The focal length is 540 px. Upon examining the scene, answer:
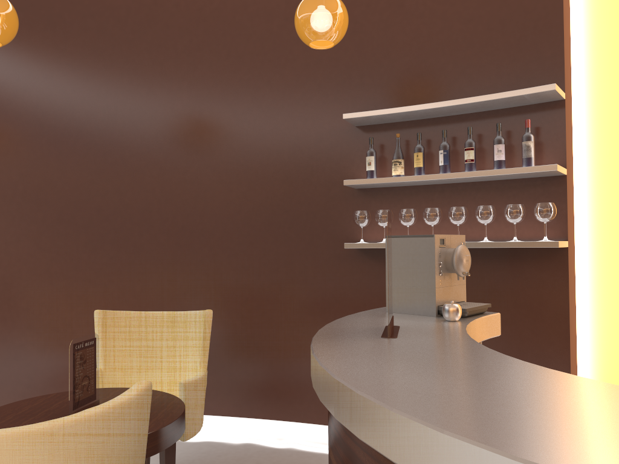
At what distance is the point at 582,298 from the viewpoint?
3.80 m

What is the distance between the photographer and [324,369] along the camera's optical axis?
1.32m

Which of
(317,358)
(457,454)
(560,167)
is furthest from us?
(560,167)

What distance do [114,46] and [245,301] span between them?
2.29 meters

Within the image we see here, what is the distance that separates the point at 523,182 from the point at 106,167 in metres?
3.10

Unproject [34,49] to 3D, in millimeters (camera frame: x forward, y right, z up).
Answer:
(4346, -2227, 1478)

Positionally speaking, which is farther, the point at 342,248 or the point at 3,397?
the point at 3,397

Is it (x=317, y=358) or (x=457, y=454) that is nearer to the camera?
(x=457, y=454)

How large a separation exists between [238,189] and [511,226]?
1976mm

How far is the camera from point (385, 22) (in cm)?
374

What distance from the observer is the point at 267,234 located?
403cm

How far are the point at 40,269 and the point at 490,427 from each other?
4.21m

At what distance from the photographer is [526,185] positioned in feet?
10.7

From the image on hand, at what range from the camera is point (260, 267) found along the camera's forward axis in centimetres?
404

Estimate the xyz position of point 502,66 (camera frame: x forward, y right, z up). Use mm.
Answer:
(3355, 1205, 1038)

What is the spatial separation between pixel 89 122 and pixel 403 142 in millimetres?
2502

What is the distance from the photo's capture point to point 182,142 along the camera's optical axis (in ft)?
13.8

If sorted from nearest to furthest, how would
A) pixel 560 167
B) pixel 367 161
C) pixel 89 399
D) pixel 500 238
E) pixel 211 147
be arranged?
pixel 89 399, pixel 560 167, pixel 500 238, pixel 367 161, pixel 211 147

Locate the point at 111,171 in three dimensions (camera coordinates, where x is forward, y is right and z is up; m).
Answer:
(4.27, -1.58, 0.48)

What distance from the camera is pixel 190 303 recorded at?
4.16m

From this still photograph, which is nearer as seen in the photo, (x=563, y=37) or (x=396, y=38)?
(x=563, y=37)

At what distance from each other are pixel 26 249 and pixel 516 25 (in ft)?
13.0

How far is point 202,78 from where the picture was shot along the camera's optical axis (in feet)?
13.7
